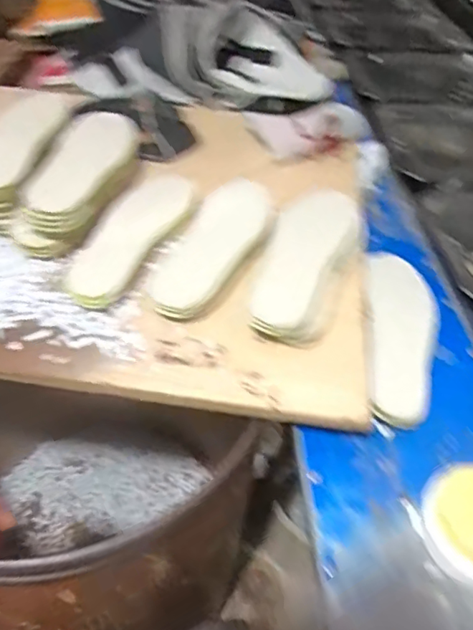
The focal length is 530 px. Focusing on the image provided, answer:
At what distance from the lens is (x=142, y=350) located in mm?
570

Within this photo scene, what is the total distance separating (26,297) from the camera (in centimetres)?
61.3

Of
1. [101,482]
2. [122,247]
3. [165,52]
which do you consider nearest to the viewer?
[122,247]

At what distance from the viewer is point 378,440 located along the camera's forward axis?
0.582m

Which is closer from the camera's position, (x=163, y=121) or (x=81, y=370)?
(x=81, y=370)

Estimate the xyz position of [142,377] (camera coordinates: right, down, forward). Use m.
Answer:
(-0.097, 0.064, 0.550)

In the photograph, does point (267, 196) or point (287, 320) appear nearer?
point (287, 320)

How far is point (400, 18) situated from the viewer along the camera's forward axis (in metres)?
1.519

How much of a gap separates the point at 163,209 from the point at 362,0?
4.048 feet

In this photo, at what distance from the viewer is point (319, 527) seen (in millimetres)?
498

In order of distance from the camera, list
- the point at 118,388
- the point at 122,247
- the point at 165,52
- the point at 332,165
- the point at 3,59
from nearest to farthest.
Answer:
the point at 118,388
the point at 122,247
the point at 332,165
the point at 165,52
the point at 3,59

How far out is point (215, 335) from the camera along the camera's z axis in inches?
23.11

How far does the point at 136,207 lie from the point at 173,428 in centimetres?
61.2

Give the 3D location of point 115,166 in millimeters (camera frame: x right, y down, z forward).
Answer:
(-157, -191, 682)

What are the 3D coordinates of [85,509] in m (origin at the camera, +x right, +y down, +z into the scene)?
(-0.304, 0.393, 1.080)

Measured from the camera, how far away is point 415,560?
47.9 centimetres

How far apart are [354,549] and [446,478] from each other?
0.355 feet

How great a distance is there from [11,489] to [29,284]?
639mm

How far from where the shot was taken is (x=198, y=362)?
570 millimetres

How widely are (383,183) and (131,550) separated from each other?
2.329 feet

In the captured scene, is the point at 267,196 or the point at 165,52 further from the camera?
the point at 165,52

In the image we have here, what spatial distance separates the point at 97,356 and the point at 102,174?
0.243 metres

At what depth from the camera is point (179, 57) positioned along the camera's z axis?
3.077 feet
